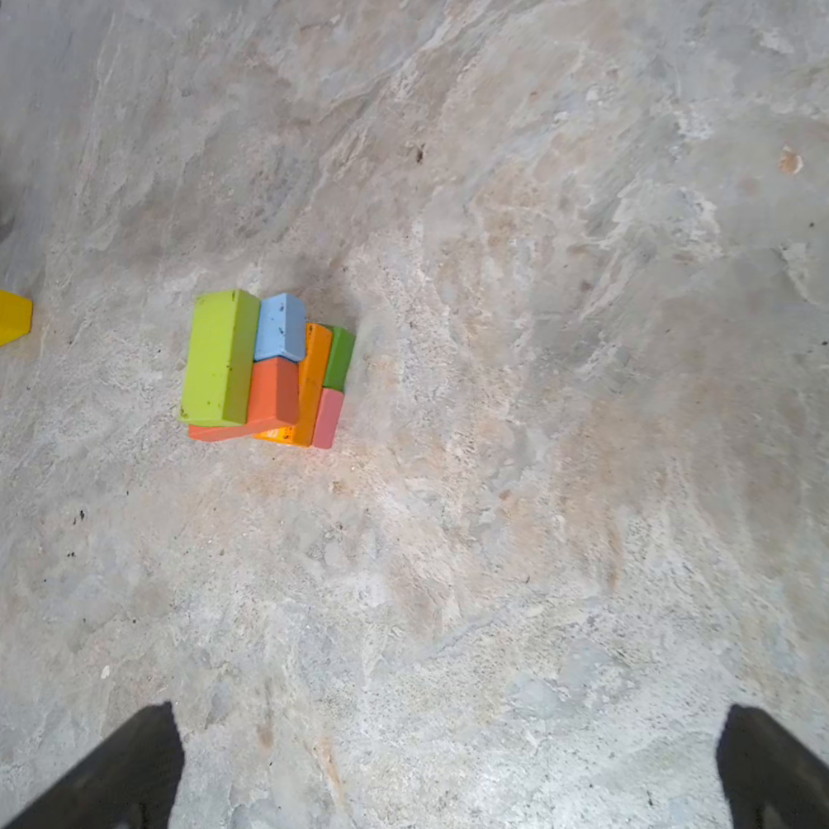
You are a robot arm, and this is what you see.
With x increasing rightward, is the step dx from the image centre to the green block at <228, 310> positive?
No
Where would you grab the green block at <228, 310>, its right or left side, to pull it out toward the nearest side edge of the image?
Left
